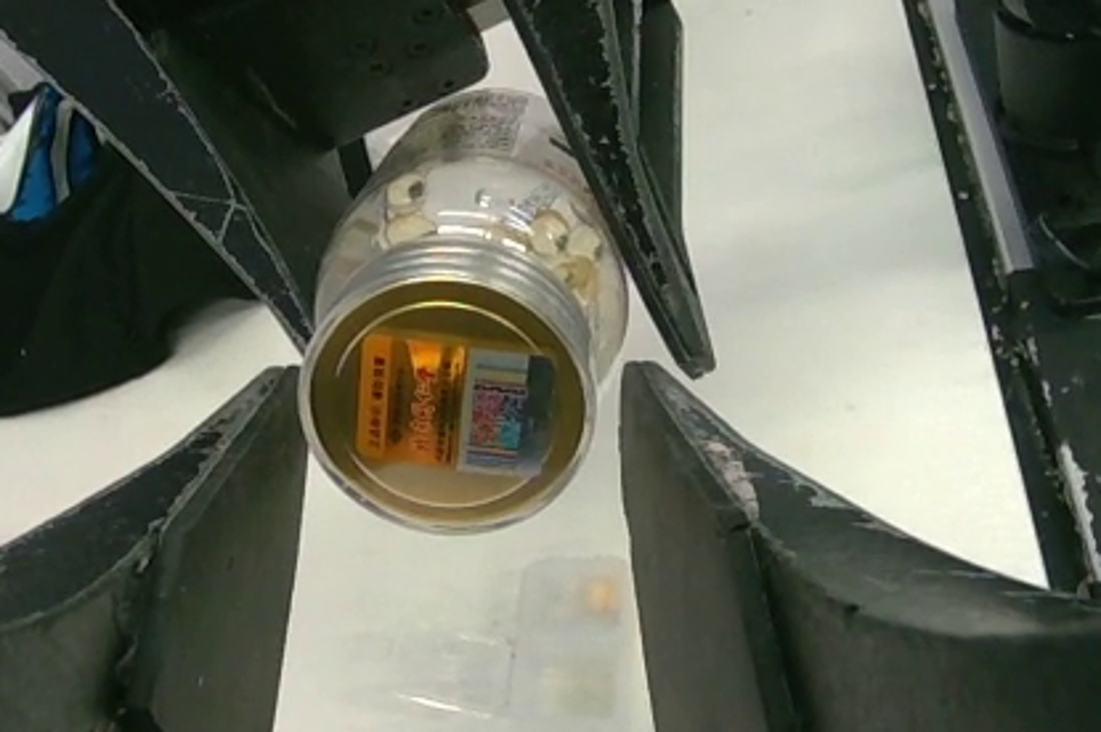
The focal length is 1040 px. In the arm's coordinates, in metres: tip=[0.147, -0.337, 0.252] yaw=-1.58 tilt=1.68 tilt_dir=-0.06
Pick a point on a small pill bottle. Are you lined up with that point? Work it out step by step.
Small pill bottle: pixel (470, 306)
Spot straight below the gripper: (460, 383)
Gap right in the picture: about 0.011 m
Gap up in the picture: about -0.005 m (measured in the arm's xy plane; from this camera angle, the point appears above the landing spot)
Picture right, in the arm's axes = (cos(yaw), sin(yaw)) = (cos(-1.58), sin(-1.58)) = (-0.009, -1.000)
Picture up, in the arm's axes = (-sin(yaw), cos(yaw)) = (1.000, -0.009)
Move = gap right * picture right + gap up * picture up = 0.011 * (-0.009, -1.000) + (-0.005) * (1.000, -0.009) = (-0.005, -0.011) m
New position = tip + move = (0.147, -0.337) + (-0.005, -0.011) = (0.142, -0.348) m
Length of the move = sqrt((-0.005)^2 + (-0.011)^2) = 0.012 m
Lined up (within 0.02 m)? 0.012 < 0.02, so yes
